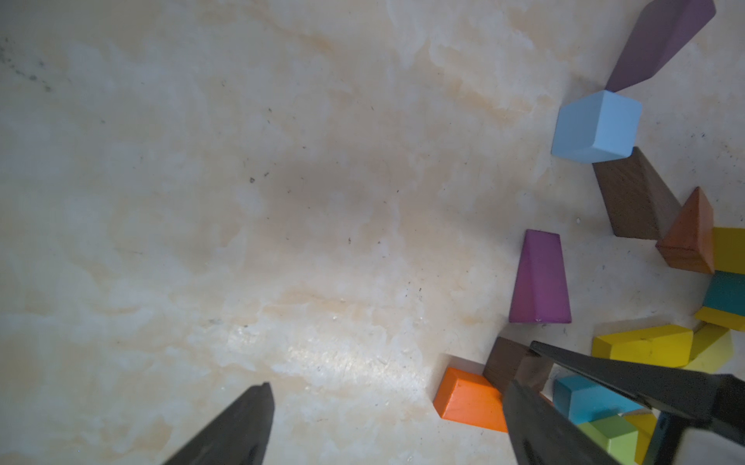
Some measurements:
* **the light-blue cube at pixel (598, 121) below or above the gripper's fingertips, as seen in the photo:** above
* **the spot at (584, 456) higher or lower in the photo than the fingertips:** lower
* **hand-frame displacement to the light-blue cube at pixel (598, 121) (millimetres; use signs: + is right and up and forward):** [+124, +81, +101]
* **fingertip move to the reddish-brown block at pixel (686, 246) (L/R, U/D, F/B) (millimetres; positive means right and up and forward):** [+231, +0, +114]
